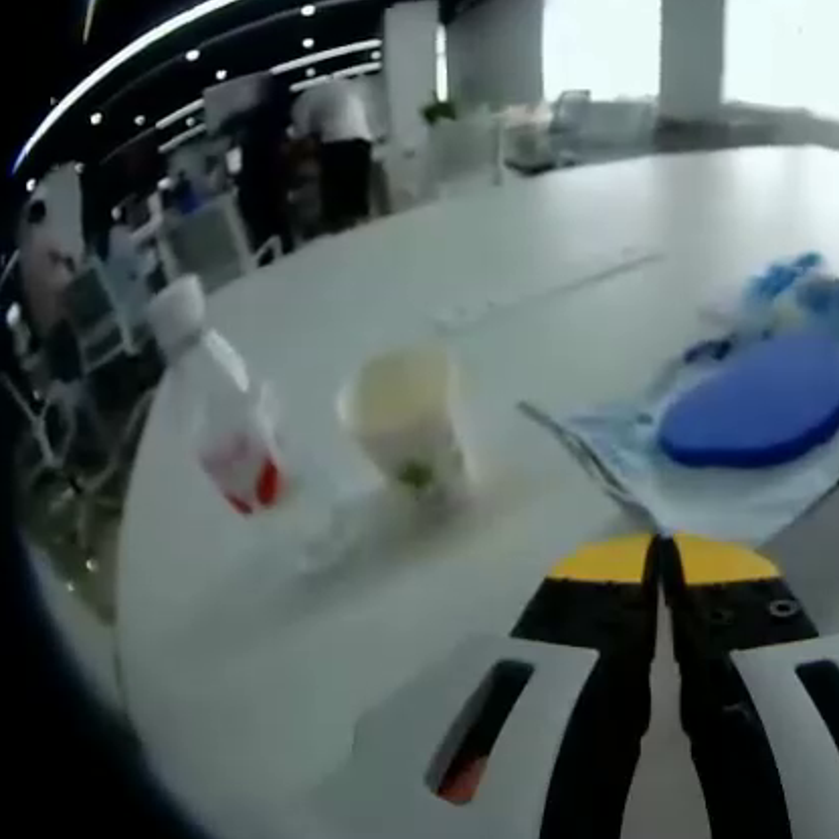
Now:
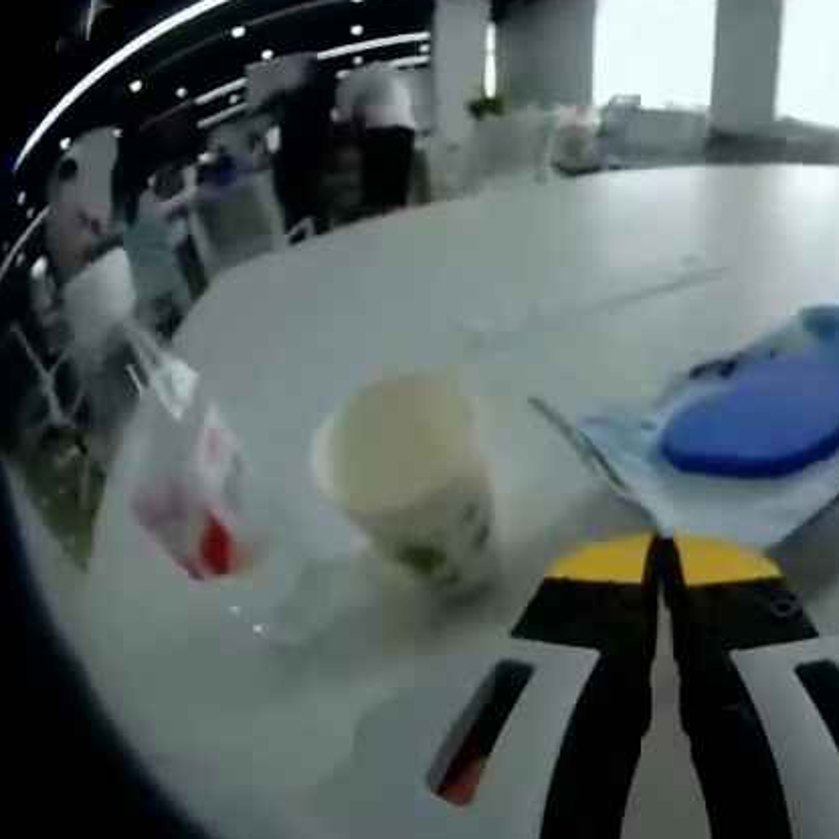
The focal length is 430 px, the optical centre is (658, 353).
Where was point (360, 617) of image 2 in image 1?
[370, 546]
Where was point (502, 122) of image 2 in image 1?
[456, 125]
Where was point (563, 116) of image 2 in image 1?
[513, 115]
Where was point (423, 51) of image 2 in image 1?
[374, 58]
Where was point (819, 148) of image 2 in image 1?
[763, 130]
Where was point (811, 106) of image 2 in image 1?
[758, 89]
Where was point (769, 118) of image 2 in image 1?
[716, 103]
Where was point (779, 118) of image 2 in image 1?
[726, 102]
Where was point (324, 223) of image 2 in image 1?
[289, 241]
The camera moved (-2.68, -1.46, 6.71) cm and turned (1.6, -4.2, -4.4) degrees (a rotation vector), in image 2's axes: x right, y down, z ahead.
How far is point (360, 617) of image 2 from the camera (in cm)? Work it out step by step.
Same point in image 1: (370, 546)
Lens distortion: too large to triangulate
Depth ≈ 13.0 cm
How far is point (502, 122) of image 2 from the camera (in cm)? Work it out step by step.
Same point in image 1: (456, 125)
Lens distortion: too large to triangulate
Depth ≈ 170.8 cm
